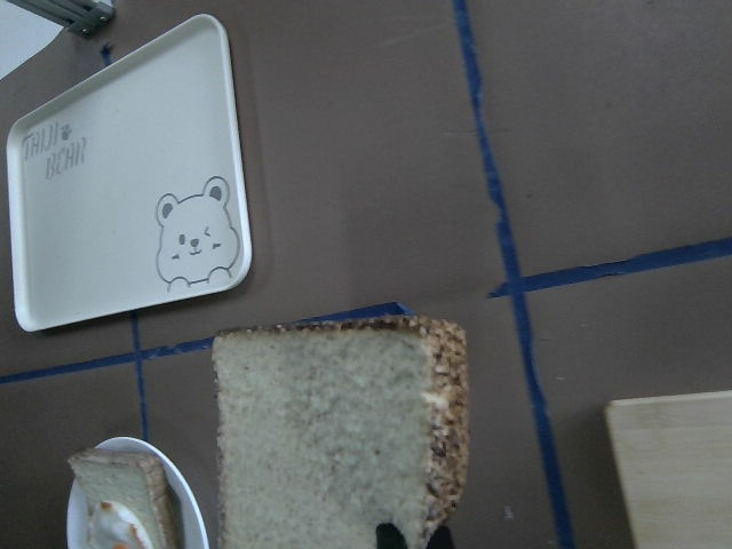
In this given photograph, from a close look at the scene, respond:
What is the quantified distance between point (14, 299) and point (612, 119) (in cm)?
67.4

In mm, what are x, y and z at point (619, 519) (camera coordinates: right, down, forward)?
(150, 147, 312)

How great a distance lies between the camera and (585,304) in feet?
1.09

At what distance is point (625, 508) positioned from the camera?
12.24 inches

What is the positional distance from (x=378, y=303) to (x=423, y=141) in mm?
127

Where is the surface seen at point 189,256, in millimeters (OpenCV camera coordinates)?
(-168, -15, 502)

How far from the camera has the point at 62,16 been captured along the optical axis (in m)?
0.58

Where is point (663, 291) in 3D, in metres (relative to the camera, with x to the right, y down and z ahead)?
(0.177, 0.011, 0.313)

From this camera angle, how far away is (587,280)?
333 millimetres

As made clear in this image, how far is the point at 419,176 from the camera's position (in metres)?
0.39

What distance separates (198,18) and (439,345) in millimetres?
487

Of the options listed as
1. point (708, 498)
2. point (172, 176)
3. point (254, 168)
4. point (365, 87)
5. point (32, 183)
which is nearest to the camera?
point (708, 498)

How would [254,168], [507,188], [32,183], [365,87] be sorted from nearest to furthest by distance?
[507,188], [365,87], [254,168], [32,183]

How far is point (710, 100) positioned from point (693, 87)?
1.2 centimetres

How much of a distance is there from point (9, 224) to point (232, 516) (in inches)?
25.95

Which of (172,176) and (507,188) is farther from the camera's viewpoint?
(172,176)

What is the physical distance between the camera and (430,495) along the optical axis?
0.13 m

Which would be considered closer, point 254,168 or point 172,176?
point 254,168

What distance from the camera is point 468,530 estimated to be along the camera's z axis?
358mm

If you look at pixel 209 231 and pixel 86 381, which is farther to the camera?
pixel 86 381

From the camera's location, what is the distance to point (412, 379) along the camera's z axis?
5.29 inches

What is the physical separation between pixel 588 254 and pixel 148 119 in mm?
445

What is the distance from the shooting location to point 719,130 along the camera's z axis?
30.4 cm
